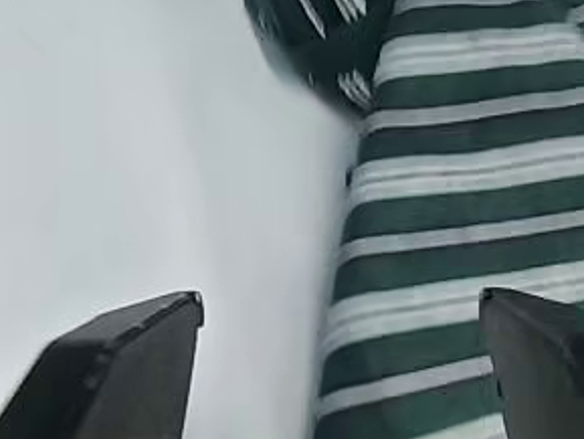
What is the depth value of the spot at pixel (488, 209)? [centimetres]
19.4 centimetres
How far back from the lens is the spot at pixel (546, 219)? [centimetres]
19.7 centimetres
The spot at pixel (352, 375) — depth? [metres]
0.155 metres
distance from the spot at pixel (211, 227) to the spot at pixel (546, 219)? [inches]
4.3 inches
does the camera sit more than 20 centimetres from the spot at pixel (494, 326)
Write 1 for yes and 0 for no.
0
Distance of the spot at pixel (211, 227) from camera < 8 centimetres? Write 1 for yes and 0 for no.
0
